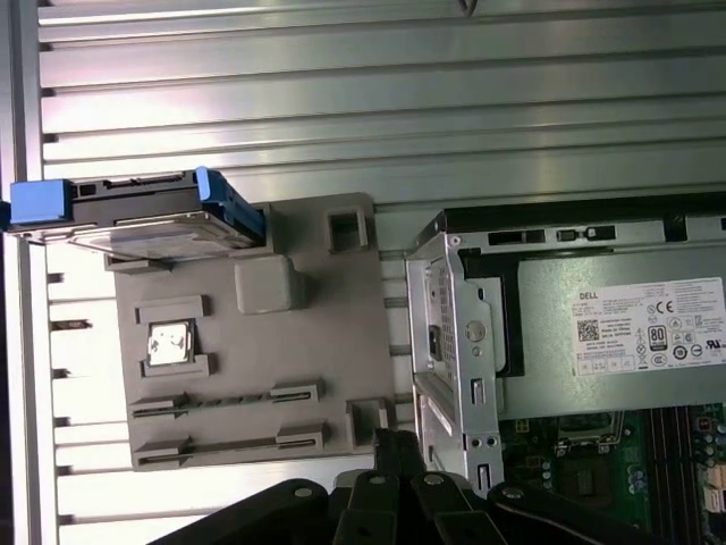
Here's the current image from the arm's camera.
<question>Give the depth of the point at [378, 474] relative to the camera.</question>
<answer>about 11.6 cm</answer>
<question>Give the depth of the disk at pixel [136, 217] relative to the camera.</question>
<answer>about 22.0 cm</answer>
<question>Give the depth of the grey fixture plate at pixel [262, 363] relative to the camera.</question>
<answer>about 36.3 cm</answer>
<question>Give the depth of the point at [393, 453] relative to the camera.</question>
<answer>about 13.8 cm</answer>
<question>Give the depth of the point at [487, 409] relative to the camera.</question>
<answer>about 20.0 cm</answer>
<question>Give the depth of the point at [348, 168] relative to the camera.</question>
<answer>about 38.0 cm</answer>
